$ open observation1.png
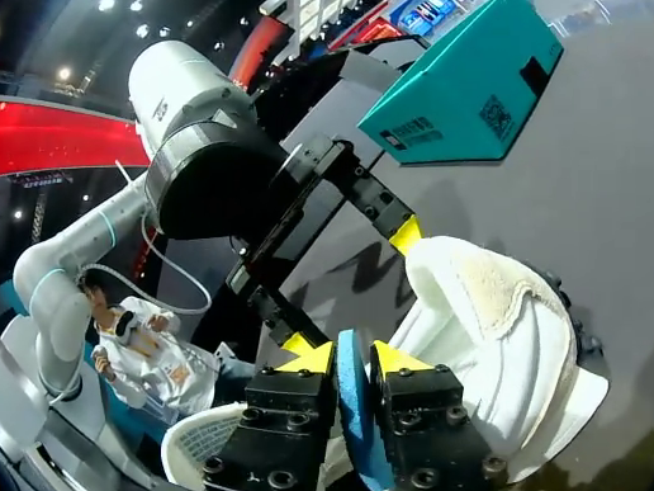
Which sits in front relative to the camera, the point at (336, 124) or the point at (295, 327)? the point at (295, 327)
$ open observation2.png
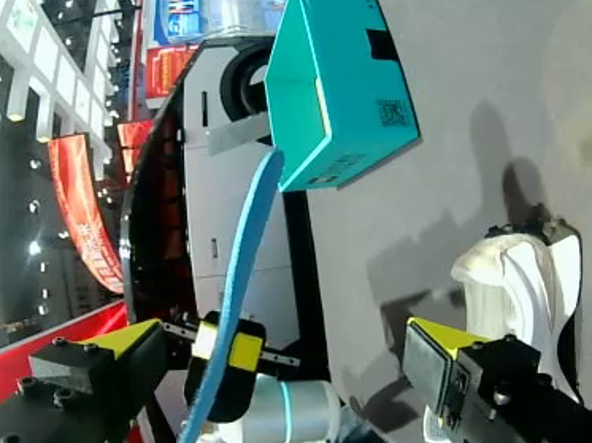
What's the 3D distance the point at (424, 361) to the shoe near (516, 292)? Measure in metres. roughly 0.173 metres
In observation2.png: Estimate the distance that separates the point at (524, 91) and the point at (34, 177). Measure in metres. roughly 7.503 metres
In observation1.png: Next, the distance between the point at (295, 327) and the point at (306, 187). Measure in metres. roughly 0.093 metres
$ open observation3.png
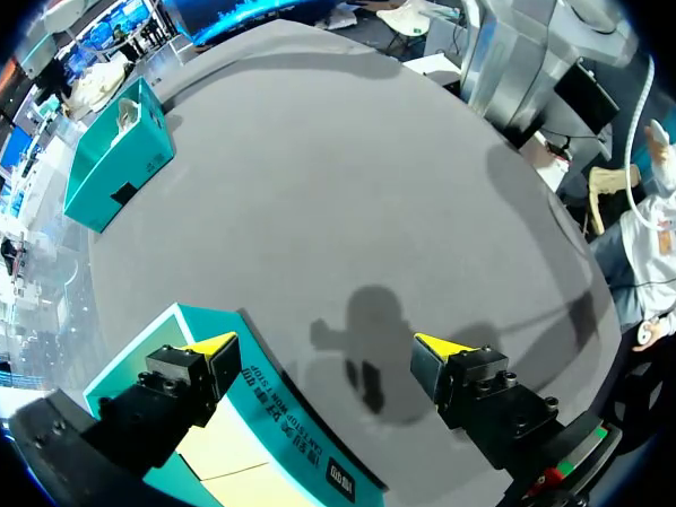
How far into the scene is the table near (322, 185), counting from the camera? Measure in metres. roughly 0.368 metres
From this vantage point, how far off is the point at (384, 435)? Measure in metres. roughly 0.259 metres
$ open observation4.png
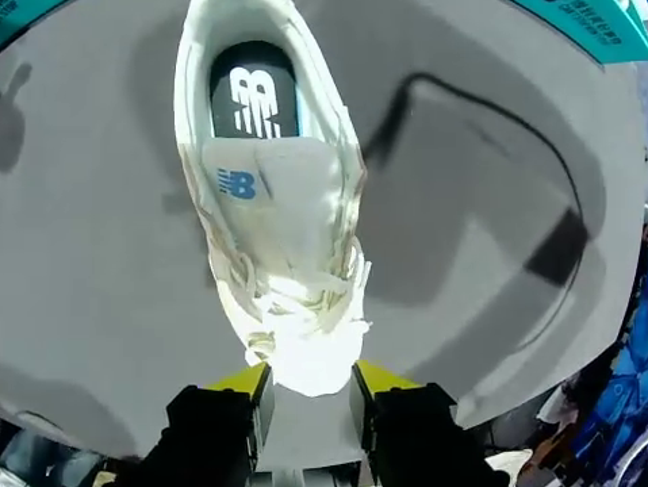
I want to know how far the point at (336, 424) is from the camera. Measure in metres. roughly 0.283 metres
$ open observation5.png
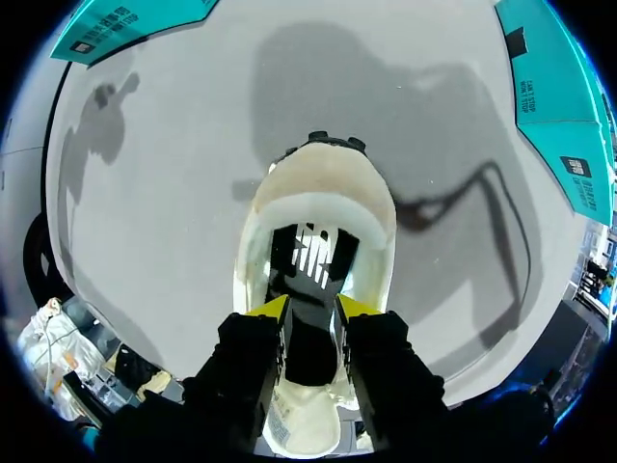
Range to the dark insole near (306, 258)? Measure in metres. roughly 0.141 metres
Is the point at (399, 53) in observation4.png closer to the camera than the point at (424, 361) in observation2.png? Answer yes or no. no
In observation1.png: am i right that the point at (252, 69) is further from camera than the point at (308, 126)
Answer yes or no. yes
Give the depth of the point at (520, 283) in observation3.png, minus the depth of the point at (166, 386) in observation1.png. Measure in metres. -0.682 metres
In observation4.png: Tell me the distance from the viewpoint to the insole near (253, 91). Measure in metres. roughly 0.163 metres
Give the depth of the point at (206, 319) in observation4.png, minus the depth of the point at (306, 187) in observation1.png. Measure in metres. 0.067 metres
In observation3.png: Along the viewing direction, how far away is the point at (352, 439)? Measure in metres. roughly 0.260 metres
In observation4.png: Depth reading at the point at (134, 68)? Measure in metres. roughly 0.173 metres
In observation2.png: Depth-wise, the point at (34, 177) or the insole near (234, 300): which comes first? the insole near (234, 300)
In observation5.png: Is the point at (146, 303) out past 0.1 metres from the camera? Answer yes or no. yes
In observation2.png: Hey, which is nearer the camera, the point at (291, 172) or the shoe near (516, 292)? the shoe near (516, 292)
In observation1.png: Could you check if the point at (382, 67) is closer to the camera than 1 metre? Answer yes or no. yes
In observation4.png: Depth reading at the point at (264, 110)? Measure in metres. roughly 0.168 metres
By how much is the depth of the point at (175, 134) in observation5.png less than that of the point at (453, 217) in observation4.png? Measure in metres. 0.092 metres
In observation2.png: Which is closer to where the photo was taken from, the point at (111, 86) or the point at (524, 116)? the point at (524, 116)
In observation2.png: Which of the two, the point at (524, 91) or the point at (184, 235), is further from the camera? the point at (184, 235)
